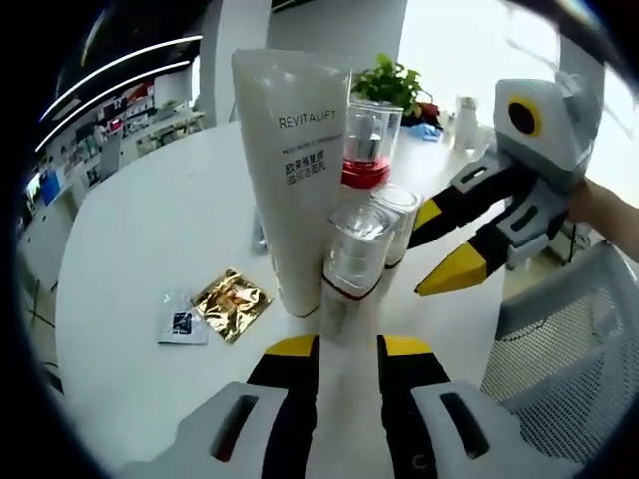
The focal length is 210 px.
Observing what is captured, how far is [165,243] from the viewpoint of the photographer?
0.222 metres

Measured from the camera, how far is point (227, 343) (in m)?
0.150

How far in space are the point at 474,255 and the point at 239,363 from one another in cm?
19.0

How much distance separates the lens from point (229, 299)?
0.594 feet

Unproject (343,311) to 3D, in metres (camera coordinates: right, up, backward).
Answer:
(0.002, -0.039, -0.119)

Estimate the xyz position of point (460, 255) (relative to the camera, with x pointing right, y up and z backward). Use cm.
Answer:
(7.4, -0.7, -11.5)

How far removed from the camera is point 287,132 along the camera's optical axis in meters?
0.064

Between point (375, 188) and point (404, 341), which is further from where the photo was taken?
point (375, 188)

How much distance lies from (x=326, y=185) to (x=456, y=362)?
0.616 ft

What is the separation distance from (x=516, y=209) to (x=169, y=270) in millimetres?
341

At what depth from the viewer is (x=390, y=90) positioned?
0.733 m

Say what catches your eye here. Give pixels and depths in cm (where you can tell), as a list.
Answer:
- grey mesh chair (559, 339)
- gold foil sachet (232, 303): 17.9 cm
- small clear sachet (183, 323)

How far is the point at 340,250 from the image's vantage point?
96 mm

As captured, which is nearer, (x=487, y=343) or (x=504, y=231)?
(x=504, y=231)

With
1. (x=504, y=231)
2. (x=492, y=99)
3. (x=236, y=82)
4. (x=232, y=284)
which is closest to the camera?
(x=236, y=82)

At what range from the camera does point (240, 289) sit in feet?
0.629

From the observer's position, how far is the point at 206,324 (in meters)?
0.158

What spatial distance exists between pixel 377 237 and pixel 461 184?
103 mm
